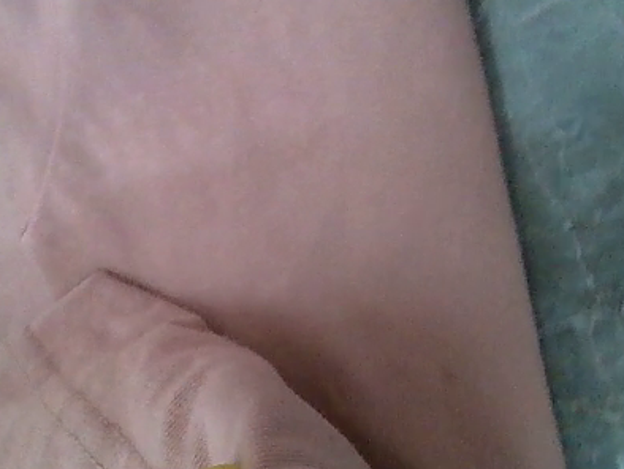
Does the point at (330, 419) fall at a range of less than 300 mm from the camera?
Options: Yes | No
Yes
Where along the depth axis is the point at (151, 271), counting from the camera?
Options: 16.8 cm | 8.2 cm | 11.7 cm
16.8 cm
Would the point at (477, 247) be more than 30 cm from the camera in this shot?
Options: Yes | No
No
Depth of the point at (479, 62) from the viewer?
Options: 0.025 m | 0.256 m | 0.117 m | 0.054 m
0.117 m
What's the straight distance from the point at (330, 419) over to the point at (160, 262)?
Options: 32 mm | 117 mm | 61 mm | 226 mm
61 mm
